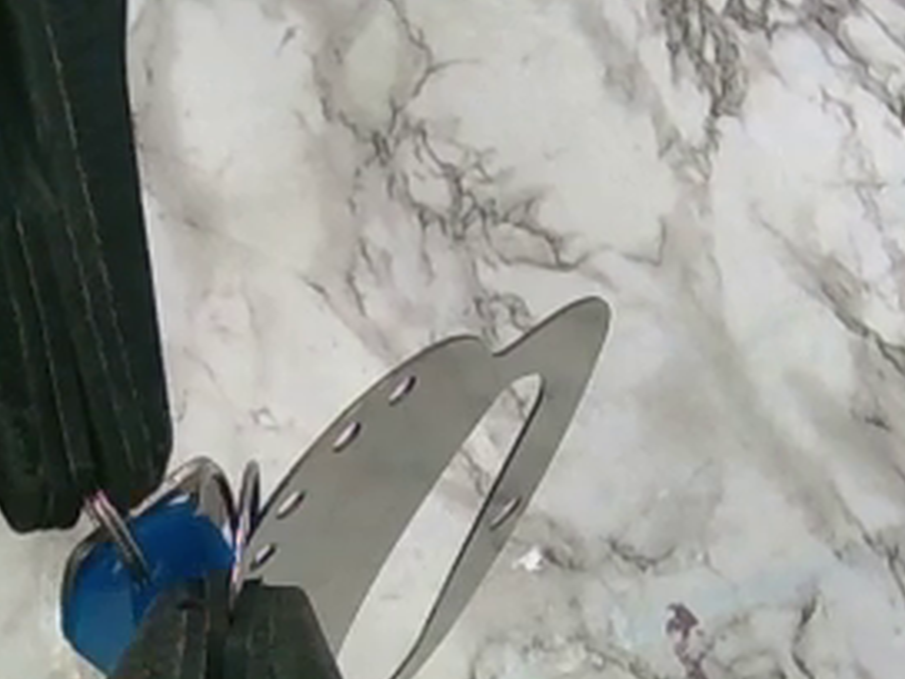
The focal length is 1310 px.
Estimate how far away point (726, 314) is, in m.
0.408
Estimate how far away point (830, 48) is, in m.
0.441
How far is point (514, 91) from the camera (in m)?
0.455
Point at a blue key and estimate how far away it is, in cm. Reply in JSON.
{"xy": [108, 600], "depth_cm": 14.1}
